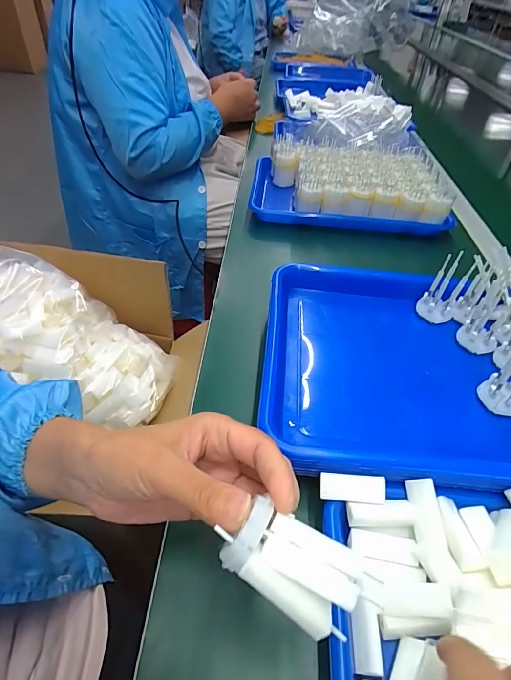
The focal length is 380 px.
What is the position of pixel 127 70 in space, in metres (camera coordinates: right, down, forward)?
(-0.263, -0.555, 0.785)

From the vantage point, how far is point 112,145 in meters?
0.897

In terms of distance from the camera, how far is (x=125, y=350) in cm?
57.0

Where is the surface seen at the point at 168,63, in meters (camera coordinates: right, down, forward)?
(-0.201, -0.640, 0.879)

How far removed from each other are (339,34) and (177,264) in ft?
4.313

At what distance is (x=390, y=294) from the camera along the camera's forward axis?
0.449 m

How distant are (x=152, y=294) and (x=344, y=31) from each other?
1.623m

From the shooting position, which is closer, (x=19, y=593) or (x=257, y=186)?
(x=19, y=593)

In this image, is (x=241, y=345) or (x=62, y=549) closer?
(x=62, y=549)

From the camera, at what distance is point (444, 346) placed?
0.406 m

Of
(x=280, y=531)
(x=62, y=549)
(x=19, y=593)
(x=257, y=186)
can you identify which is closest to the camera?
(x=280, y=531)

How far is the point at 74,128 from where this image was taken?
91.2 cm

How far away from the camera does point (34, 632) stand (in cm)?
30.8

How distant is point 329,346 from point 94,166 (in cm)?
87.1

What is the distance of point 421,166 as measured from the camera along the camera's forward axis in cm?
67.1

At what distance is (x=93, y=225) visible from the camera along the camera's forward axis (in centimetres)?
108.0

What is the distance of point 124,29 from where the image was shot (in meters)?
0.762

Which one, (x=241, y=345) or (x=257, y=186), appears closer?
(x=257, y=186)

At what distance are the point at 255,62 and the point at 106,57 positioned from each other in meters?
1.753

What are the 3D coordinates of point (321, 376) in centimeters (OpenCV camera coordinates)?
(6.4, 3.6, 36.7)

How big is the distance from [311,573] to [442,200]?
0.583 m

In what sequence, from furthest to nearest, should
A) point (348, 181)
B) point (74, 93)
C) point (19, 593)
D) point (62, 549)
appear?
point (74, 93) → point (348, 181) → point (62, 549) → point (19, 593)

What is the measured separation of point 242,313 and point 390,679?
3.274 ft
